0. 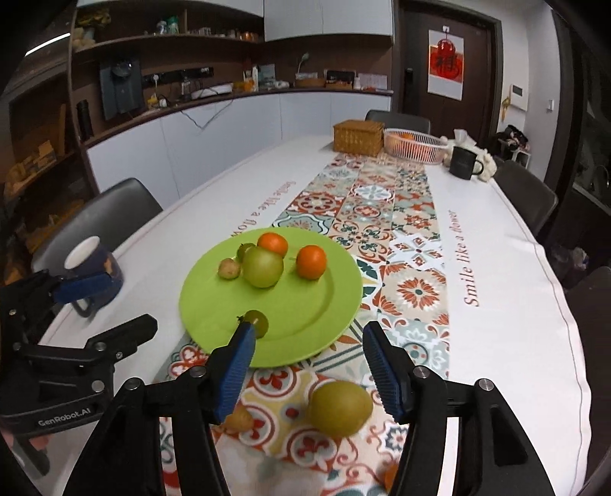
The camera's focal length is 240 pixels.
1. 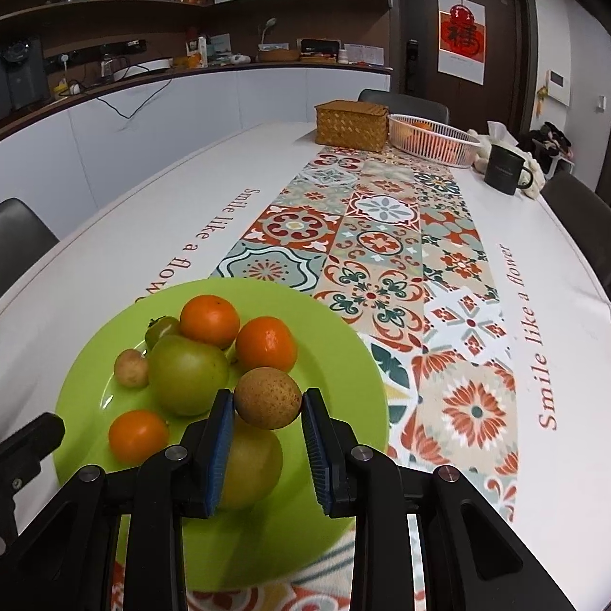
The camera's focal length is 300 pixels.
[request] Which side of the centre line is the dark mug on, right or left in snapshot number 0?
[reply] right
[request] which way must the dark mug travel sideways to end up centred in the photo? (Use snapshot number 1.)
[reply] left
